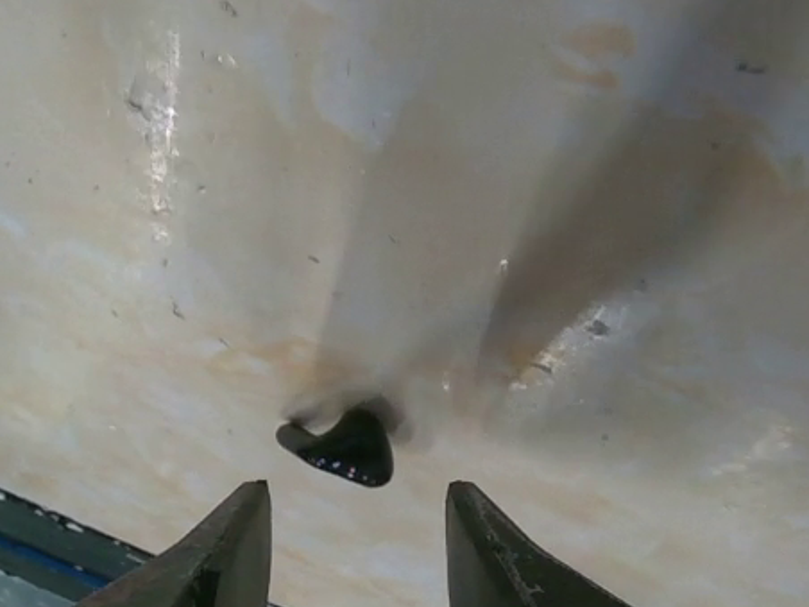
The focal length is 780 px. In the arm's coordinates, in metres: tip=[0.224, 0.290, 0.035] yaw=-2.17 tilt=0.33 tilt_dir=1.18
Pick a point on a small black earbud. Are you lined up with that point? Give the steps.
Small black earbud: pixel (344, 452)
Going straight down, the gripper lands at: (391, 407)
Gap right in the picture ~ -0.007 m
Gap up in the picture ~ -0.006 m
Picture right, in the arm's axes = (cos(yaw), sin(yaw)) = (cos(-2.17), sin(-2.17)) = (-0.564, -0.826)
Picture up, in the arm's axes = (-sin(yaw), cos(yaw)) = (0.826, -0.564)
Move = gap right * picture right + gap up * picture up = -0.007 * (-0.564, -0.826) + (-0.006) * (0.826, -0.564) = (-0.001, 0.009) m
New position = tip + move = (0.224, 0.290) + (-0.001, 0.009) = (0.223, 0.299) m
Length of the move = sqrt((-0.001)**2 + 0.009**2) = 0.009 m
Lined up (within 0.02 m)? 0.009 < 0.02, so yes
